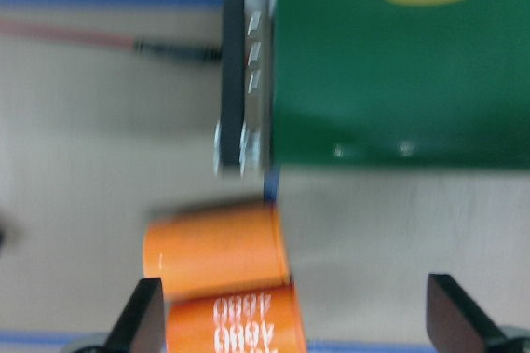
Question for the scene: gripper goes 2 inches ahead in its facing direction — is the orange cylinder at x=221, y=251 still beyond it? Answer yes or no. yes
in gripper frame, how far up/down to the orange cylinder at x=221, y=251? 0.9 inches down
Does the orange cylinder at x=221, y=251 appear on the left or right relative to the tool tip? left
